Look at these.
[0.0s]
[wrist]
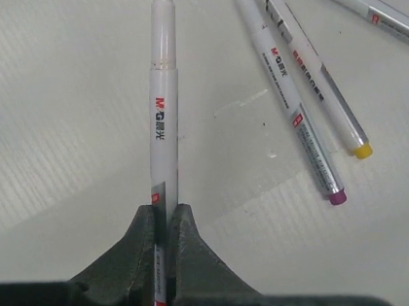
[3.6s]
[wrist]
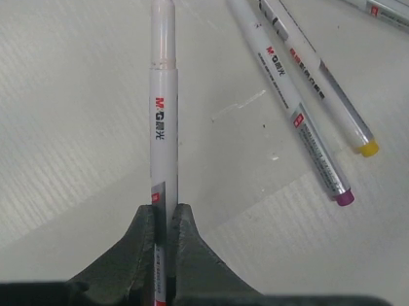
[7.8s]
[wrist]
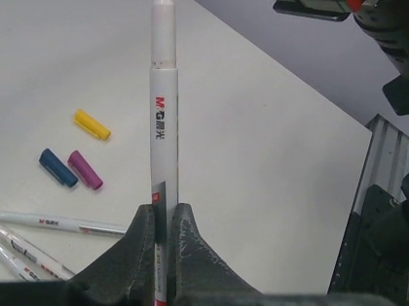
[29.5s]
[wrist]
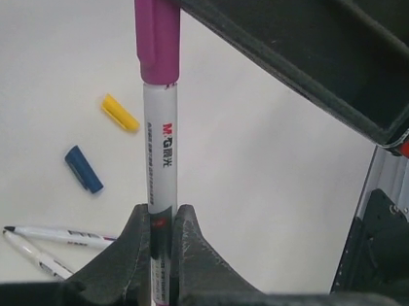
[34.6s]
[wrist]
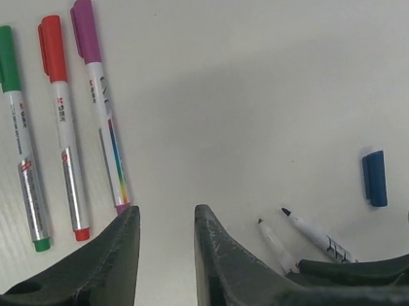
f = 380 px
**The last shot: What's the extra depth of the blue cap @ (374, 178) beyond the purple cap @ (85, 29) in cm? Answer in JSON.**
{"answer_cm": 5.1}

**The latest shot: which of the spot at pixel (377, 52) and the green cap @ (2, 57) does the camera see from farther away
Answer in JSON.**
{"answer": "spot at pixel (377, 52)"}

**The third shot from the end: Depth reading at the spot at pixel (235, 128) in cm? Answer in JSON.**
{"answer_cm": 49.6}

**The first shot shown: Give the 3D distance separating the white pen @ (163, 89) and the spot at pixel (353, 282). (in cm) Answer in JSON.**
{"answer_cm": 16.6}

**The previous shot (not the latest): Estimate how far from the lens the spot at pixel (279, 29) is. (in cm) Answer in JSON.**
{"answer_cm": 9.4}

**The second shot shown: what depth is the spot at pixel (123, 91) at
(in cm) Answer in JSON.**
{"answer_cm": 18.5}

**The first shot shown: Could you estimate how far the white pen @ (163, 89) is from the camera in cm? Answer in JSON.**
{"answer_cm": 12.3}

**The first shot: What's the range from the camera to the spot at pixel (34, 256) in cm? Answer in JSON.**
{"answer_cm": 19.4}

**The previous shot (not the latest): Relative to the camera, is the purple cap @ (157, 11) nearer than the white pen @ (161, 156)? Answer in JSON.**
{"answer": true}

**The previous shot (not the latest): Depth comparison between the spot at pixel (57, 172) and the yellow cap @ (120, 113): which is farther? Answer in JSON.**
{"answer": "yellow cap @ (120, 113)"}

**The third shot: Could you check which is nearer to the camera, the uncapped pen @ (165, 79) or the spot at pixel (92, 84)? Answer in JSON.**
{"answer": "uncapped pen @ (165, 79)"}

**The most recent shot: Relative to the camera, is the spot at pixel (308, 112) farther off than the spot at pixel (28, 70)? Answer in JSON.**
{"answer": true}

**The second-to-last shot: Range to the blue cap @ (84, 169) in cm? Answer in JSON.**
{"answer_cm": 30.3}

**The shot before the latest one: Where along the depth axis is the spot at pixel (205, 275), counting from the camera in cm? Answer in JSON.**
{"answer_cm": 8.5}

